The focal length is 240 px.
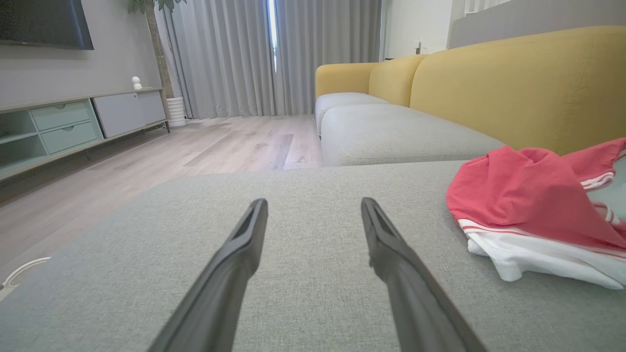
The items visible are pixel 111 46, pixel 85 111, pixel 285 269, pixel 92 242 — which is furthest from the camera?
pixel 111 46

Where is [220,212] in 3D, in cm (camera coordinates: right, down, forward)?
(-13.0, 3.7, 33.5)

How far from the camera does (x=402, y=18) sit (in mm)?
2460

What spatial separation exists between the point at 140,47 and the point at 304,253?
3.564 m

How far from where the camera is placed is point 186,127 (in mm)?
3000

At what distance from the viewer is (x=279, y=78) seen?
3496 mm

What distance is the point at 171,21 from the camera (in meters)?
3.158

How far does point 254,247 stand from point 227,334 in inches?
1.07

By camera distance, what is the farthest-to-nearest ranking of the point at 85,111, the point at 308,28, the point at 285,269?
the point at 308,28
the point at 85,111
the point at 285,269

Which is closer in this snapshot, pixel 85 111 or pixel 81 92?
pixel 85 111

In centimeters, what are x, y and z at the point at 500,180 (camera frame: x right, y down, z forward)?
(20.2, -0.7, 25.2)

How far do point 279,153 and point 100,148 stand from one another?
1784 millimetres

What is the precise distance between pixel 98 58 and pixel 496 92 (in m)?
3.079

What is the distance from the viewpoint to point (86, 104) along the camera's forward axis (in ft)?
5.494

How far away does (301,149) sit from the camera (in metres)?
1.956

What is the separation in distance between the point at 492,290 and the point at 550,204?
95 mm

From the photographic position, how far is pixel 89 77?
80.04 inches

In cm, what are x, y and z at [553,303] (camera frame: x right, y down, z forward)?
(20.2, 9.8, 18.8)

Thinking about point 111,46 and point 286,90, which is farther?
point 286,90

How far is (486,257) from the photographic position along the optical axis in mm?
231

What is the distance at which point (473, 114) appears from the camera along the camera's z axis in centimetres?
94.9

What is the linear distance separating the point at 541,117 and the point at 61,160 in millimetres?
2976
